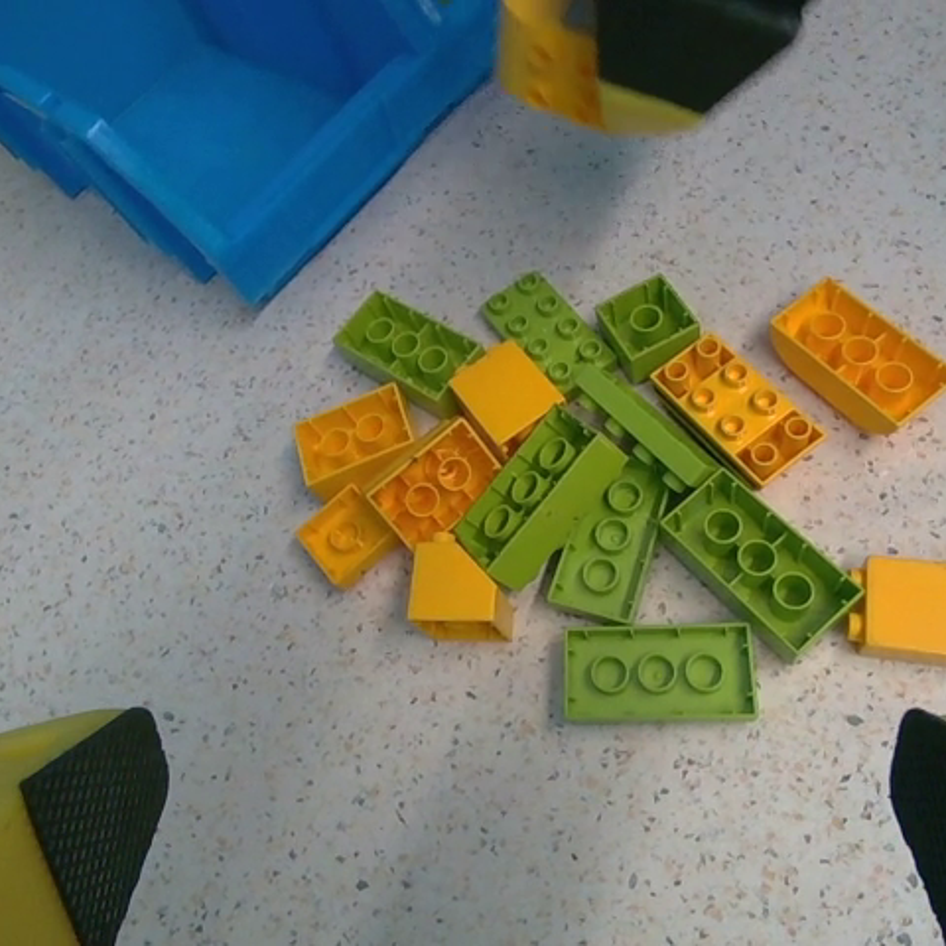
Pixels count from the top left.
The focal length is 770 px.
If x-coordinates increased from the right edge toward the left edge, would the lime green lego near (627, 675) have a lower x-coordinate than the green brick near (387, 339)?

Yes

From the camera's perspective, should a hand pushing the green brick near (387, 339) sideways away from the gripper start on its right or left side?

Right

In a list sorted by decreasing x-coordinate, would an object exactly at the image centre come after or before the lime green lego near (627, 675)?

After

